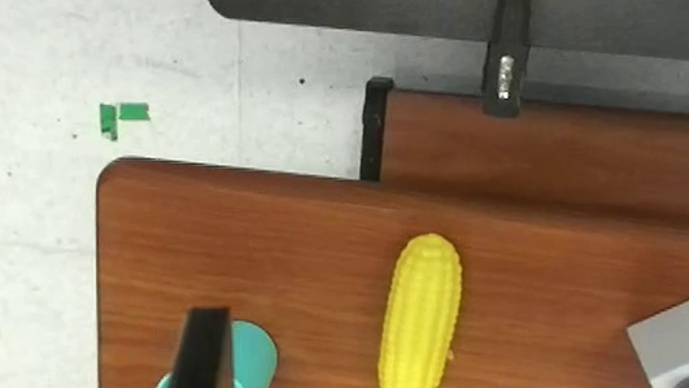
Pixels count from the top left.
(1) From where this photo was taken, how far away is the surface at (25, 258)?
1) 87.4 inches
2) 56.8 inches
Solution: 2
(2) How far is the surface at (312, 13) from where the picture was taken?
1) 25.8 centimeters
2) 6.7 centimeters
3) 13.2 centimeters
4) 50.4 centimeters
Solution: 4
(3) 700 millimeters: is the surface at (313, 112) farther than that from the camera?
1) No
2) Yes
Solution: 2
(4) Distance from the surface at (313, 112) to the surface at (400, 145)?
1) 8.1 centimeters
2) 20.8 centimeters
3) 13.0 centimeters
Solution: 2
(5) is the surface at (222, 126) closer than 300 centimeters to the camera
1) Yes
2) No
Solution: 1
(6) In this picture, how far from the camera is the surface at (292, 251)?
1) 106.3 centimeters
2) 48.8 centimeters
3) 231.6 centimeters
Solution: 2
